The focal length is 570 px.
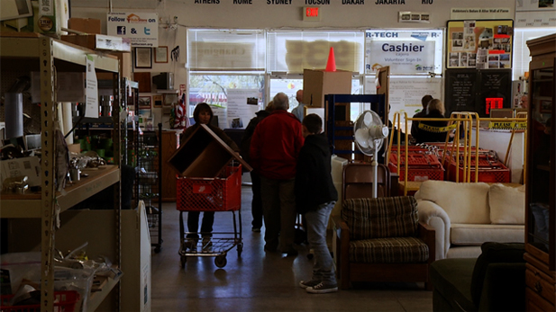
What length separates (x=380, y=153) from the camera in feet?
21.6

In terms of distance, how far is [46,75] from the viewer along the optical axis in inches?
73.8

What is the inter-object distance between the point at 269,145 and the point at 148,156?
5.29ft

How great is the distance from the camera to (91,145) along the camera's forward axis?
181 inches

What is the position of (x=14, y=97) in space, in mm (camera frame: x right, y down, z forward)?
(-1233, -274, 2658)

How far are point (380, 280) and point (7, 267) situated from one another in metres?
3.39

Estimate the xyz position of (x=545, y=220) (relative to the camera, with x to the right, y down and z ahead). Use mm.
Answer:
(1232, 299, 2611)

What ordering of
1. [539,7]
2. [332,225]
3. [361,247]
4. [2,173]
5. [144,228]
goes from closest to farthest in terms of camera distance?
[2,173] < [144,228] < [361,247] < [332,225] < [539,7]

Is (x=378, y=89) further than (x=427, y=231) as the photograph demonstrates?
Yes

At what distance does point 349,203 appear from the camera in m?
5.16

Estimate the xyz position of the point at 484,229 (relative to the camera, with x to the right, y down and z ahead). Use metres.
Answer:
(1.92, 0.69, 5.28)

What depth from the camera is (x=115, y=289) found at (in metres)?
2.91

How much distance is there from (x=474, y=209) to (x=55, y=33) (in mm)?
4550

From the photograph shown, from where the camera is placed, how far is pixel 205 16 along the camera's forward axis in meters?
11.6

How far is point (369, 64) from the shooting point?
11.9 m

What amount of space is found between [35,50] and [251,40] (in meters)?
10.1

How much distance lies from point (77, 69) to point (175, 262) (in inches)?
149

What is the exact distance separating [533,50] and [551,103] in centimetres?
32

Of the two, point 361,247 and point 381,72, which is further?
point 381,72

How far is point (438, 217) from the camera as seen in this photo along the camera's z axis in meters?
5.18

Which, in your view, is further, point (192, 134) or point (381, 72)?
point (381, 72)

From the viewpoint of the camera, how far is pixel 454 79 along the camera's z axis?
38.7ft

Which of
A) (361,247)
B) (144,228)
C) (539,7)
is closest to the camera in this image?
(144,228)
